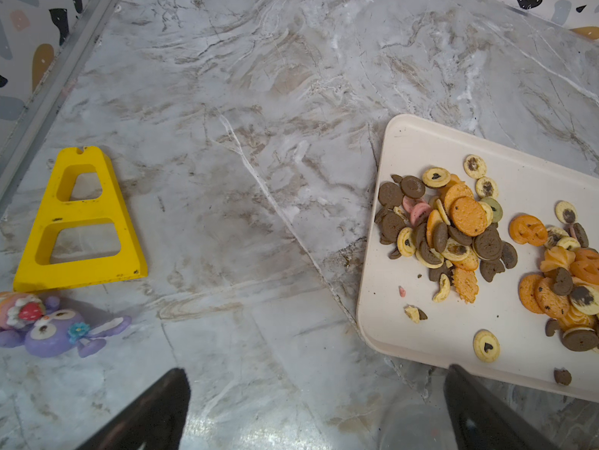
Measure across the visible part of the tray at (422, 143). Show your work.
Physical size: about 27.7 cm
Edge pixels: (498, 379), (547, 161)
Size in pixels = sqrt((547 - 498)^2 + (379 - 161)^2) = 223 px
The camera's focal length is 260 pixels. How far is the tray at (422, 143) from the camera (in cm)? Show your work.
Depth = focal length * physical size / size in pixels = 260 * 27.7 / 223 = 32.3 cm
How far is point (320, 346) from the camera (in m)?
0.255
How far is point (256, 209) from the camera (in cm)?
27.4
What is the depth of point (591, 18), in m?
0.451
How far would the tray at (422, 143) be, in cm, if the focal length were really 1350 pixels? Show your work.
Depth = focal length * physical size / size in pixels = 1350 * 27.7 / 223 = 167.7 cm
